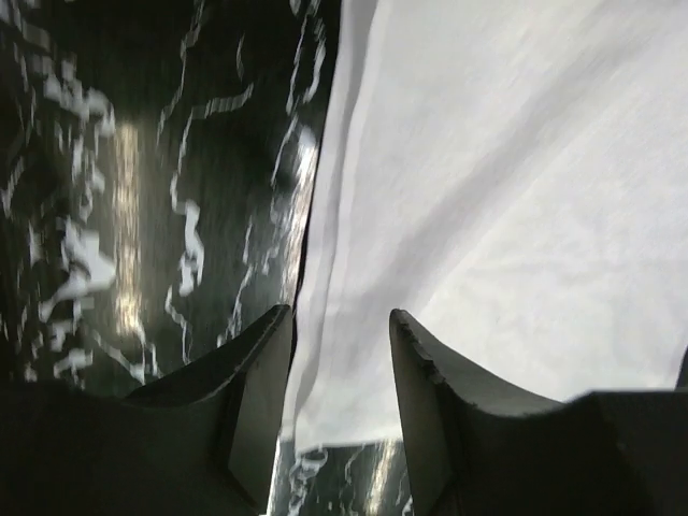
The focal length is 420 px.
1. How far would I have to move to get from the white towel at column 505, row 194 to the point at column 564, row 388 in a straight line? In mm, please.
About 195 mm.
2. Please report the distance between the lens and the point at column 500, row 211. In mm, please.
Roughly 272 mm from the viewpoint.
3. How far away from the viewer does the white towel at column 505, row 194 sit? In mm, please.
Its depth is about 269 mm.
